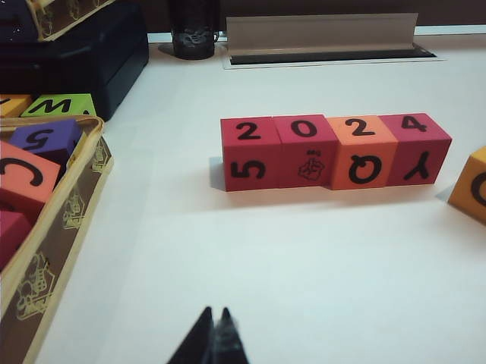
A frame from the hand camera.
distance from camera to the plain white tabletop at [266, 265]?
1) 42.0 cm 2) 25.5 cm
2
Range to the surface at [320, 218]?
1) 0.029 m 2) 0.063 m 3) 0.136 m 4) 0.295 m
4
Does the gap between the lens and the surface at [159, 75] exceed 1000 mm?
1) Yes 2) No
2
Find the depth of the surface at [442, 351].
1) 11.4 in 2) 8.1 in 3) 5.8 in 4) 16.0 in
2
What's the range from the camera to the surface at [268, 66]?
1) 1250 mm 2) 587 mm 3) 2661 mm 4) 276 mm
2
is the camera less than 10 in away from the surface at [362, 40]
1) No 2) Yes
1
